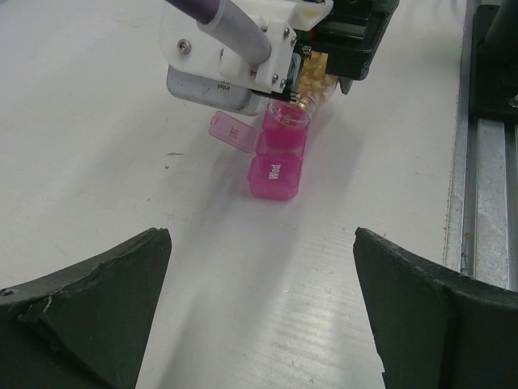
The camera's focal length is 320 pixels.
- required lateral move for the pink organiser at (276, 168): Right.
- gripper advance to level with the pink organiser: 92 mm.
